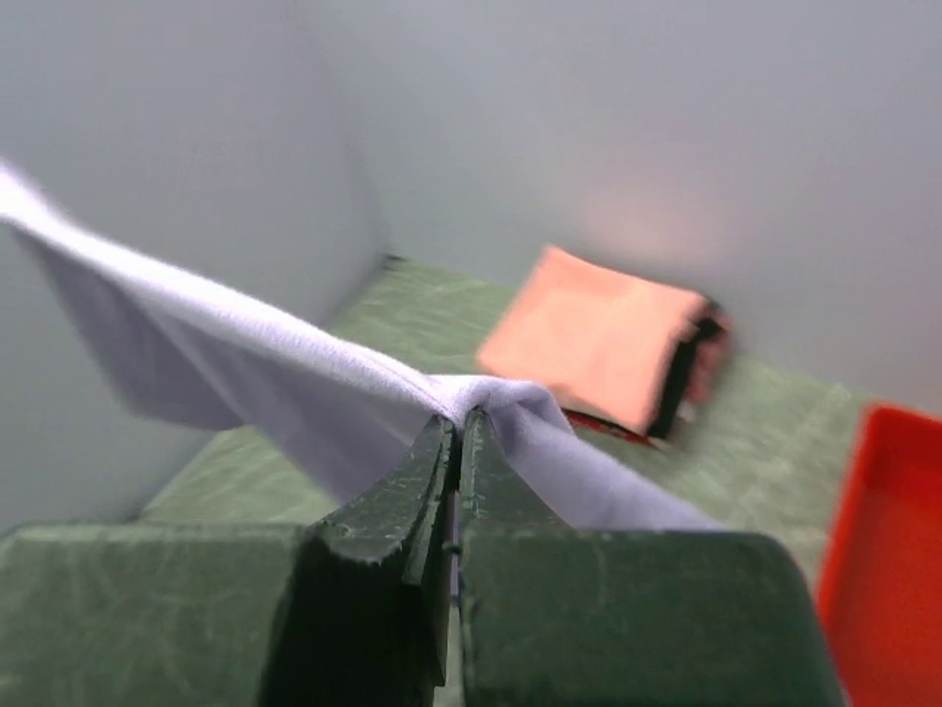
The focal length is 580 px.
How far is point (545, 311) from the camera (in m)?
0.81
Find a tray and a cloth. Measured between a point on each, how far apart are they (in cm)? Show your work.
Tray: at (880, 575), depth ≈ 60.2 cm
Cloth: at (626, 349), depth ≈ 71.5 cm
Gap in the image plane ≈ 33.9 cm
Depth gap = 71.5 - 60.2 = 11.3 cm
Straight-line distance = sqrt(gap in the image plane^2 + depth gap^2) = sqrt(33.9^2 + 11.3^2) = 35.7 cm
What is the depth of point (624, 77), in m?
0.63
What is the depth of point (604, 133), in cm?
69.6
